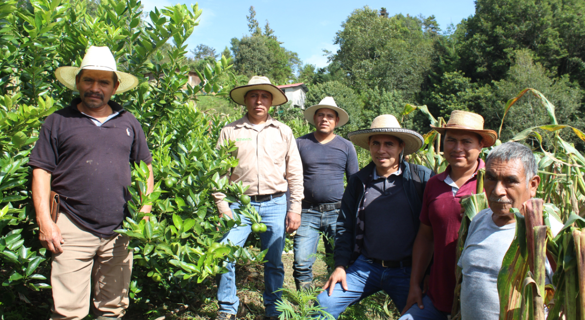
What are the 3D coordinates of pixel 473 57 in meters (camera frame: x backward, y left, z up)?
(-32.50, -16.52, 9.41)

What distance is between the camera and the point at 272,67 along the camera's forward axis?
2179 inches

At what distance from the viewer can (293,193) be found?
324cm

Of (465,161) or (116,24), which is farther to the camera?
(116,24)

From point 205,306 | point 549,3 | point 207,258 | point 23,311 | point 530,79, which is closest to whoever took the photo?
point 207,258

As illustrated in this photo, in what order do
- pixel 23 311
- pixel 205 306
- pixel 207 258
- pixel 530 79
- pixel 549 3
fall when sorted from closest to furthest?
pixel 207 258 → pixel 23 311 → pixel 205 306 → pixel 530 79 → pixel 549 3

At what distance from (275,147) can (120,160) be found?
1.32 meters

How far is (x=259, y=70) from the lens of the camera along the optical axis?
51625 mm

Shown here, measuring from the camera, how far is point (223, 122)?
5250 mm

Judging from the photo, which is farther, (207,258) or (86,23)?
(86,23)

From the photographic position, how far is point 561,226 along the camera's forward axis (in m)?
1.47

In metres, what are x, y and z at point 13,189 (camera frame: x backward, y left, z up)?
(-2.26, 1.77, -0.19)

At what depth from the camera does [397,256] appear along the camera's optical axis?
2.38m

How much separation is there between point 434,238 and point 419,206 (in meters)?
0.30

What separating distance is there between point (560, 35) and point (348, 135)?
36.4 m

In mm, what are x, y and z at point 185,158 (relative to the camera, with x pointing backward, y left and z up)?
(-2475, 745, 14)

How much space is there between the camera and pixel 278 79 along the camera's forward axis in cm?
5431

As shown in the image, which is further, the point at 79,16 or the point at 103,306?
the point at 79,16

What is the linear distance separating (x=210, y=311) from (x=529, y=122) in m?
26.4

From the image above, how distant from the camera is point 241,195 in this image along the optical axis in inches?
91.3

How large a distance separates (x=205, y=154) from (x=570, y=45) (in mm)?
37048

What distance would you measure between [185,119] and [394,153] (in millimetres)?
1922

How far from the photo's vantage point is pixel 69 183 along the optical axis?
2162mm
